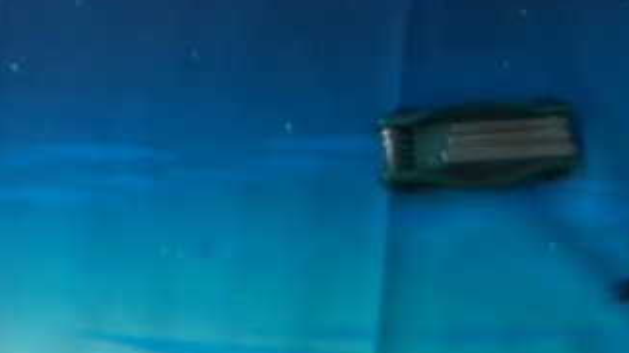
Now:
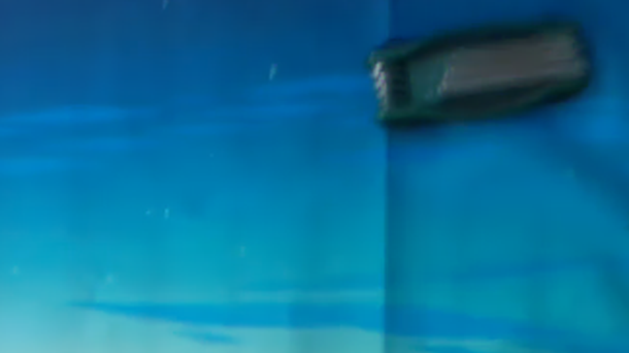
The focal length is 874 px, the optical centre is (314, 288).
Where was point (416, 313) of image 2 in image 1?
out of view
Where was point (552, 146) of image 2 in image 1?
[539, 222]
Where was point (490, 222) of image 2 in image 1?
[477, 288]
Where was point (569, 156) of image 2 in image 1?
[554, 233]
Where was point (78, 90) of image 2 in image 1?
[104, 133]
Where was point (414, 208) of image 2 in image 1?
[408, 269]
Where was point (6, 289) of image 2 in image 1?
[17, 315]
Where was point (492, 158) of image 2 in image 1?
[483, 228]
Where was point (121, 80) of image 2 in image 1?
[145, 127]
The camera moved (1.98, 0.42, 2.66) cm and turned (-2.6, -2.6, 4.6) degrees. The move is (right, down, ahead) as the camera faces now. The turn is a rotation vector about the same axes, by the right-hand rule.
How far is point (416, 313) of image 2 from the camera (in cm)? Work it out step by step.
In image 1: out of view, so can't triangulate
Depth by eye ≈ 44.6 cm
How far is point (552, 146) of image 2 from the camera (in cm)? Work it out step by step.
In image 1: (539, 222)
Lens distortion: small
Corrected for the turn = (539, 222) rotated by (2.6, 2.6, -4.6) degrees = (575, 161)
Disparity in x = 575 - 552 = 23 px
Pixels from centre = 575 - 314 = 261 px
Depth = (focal length · move right - pixels from centre · move ahead) / disparity = (874 · 1.98 - 261 · 2.66) / 23 = (1730.52 - 694.26) / 23 = 1036.26 / 23 = 45.1 cm
